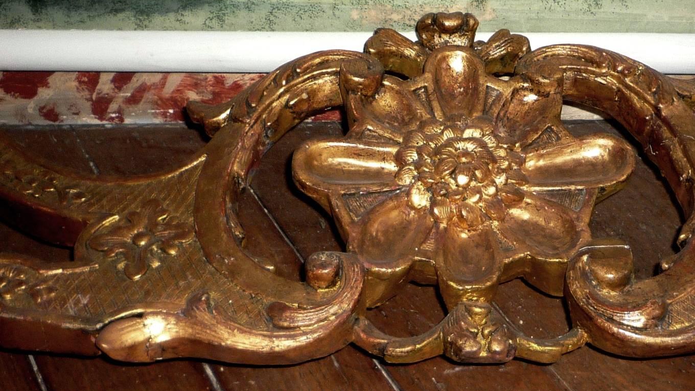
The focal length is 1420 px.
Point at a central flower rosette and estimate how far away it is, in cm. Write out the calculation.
Position in the image: (459, 168)
Opposite edges: (305, 142), (612, 192)
Apparent size = sqrt((612 - 305)^2 + (192 - 142)^2) = 311 px
Physical size: about 15.9 cm
Depth = focal length * physical size / apparent size = 1420 * 15.9 / 311 = 72.6 cm
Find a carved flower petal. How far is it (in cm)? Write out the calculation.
Position in the image: (581, 163)
Opposite edges: (523, 170), (634, 157)
Apparent size = sqrt((634 - 523)^2 + (170 - 157)^2) = 112 px
Physical size: about 5.8 cm
Depth = focal length * physical size / apparent size = 1420 * 5.8 / 112 = 73.5 cm
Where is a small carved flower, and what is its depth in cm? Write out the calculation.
Position in the image: (460, 170)
Opposite edges: (396, 152), (523, 194)
Apparent size = sqrt((523 - 396)^2 + (194 - 152)^2) = 134 px
Physical size: about 6.8 cm
Depth = focal length * physical size / apparent size = 1420 * 6.8 / 134 = 72.1 cm
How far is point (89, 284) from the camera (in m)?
0.673
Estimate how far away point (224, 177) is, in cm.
71.9
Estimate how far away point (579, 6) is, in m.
0.850
